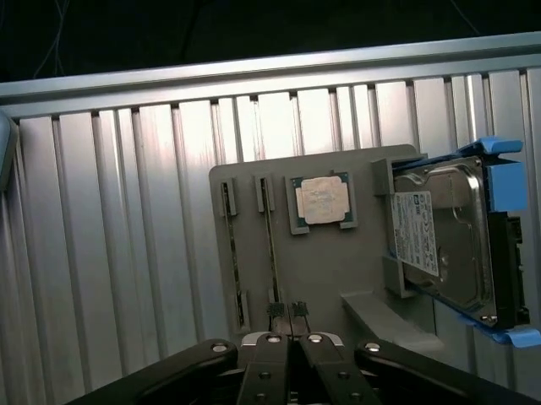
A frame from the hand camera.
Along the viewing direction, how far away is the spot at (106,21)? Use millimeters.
1091 mm

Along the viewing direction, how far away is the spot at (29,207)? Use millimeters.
330 mm

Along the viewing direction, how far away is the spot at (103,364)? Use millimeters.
334 mm

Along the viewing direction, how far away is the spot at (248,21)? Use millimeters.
1081 mm

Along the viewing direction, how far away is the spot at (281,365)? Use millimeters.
88 mm

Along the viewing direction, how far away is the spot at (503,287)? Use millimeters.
185 mm

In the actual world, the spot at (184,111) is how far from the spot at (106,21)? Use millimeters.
1025 mm

